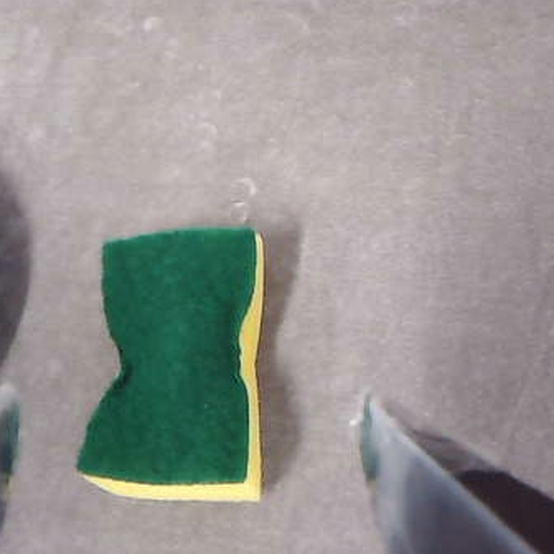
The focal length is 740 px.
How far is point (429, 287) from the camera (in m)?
0.29
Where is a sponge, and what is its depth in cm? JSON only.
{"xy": [172, 431], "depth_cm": 26.5}
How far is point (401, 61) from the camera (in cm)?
33.4
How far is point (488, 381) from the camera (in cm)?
26.9
